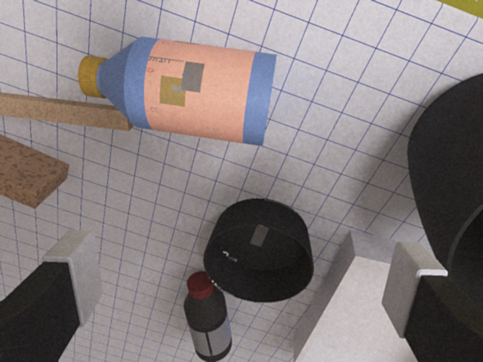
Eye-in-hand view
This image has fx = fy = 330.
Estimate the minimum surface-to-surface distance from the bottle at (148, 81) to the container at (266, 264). 7.7 cm
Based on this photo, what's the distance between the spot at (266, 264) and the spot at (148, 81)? 24.7 cm
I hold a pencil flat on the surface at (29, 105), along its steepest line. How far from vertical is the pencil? 90°
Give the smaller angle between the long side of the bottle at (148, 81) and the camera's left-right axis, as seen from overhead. 6°
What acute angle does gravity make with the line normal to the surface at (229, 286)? 87°
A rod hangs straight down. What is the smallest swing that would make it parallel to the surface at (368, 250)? 0°
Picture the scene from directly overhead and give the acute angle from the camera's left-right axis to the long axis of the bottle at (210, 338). 85°
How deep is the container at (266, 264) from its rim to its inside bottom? 4.1 cm
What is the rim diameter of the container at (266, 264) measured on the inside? 10.6 cm
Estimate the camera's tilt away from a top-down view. 34°
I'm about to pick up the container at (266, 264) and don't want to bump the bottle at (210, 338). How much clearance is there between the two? 2.1 cm
